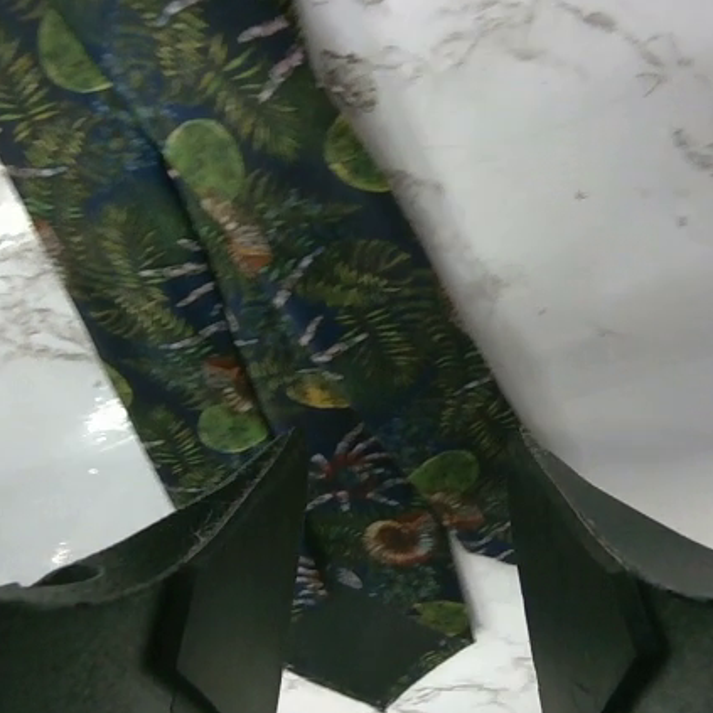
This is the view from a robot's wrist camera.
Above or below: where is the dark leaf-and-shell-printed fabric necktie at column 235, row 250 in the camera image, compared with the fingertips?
The dark leaf-and-shell-printed fabric necktie at column 235, row 250 appears above the fingertips in the camera image.
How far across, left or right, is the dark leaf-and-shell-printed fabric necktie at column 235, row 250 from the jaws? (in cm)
3.5 centimeters to the left, roughly.
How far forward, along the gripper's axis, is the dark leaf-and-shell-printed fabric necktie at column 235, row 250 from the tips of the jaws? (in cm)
2.7 centimeters or so.
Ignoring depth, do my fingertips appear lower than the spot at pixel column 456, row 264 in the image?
Yes.
